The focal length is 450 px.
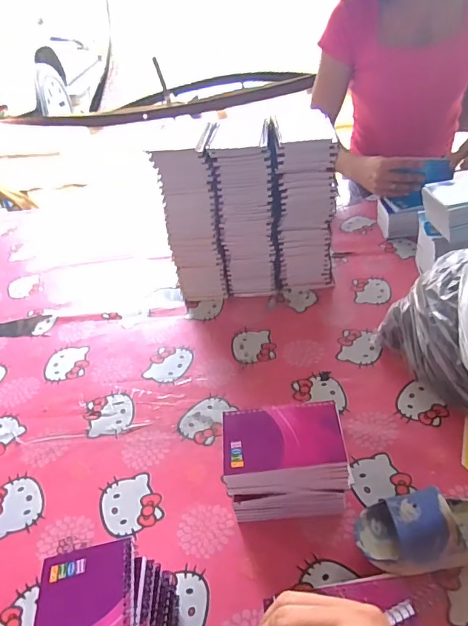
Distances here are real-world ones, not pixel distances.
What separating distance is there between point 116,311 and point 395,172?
0.651 meters

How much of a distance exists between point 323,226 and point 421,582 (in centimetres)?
55.3

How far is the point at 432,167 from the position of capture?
93.2 cm

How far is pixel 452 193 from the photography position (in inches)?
28.95

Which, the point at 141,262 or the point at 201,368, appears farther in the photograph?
the point at 141,262

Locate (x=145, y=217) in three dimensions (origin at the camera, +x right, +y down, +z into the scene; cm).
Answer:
(-23.3, -25.2, 123.4)

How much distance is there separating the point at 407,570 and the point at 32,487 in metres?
0.485

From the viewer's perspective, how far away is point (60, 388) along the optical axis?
757 mm

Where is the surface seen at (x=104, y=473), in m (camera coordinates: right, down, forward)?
(-0.176, 0.220, 0.618)

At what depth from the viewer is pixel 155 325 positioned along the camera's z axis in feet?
2.772

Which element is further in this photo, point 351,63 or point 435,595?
point 351,63

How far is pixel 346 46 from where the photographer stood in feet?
3.589

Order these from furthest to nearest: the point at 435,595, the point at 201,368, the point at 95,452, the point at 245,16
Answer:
the point at 245,16, the point at 201,368, the point at 95,452, the point at 435,595

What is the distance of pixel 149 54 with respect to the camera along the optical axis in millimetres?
1640

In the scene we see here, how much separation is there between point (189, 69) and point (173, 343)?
1.258 metres

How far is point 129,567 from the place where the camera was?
1.288ft

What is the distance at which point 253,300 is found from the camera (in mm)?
862

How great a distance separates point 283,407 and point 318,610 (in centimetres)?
28.6

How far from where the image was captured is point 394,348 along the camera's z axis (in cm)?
69.3

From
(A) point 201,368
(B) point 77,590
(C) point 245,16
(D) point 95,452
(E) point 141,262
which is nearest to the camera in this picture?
(B) point 77,590

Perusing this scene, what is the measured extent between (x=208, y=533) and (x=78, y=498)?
184 millimetres

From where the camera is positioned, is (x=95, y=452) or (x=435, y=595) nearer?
(x=435, y=595)

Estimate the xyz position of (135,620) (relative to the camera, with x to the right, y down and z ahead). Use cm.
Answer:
(-8.1, 25.3, 36.6)
